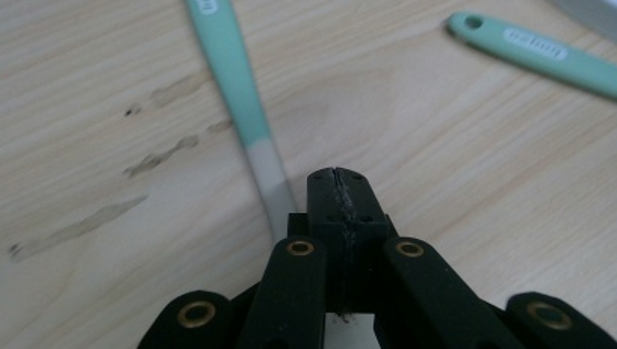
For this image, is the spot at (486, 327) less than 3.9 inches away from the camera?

yes

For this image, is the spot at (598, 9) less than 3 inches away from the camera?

no

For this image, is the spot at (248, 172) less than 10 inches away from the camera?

yes

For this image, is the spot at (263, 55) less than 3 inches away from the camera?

no

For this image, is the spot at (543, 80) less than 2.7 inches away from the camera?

no

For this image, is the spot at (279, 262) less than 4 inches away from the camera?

yes

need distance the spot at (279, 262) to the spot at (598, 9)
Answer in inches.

6.5 inches

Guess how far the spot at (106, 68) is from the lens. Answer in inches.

The depth is 5.3 inches.

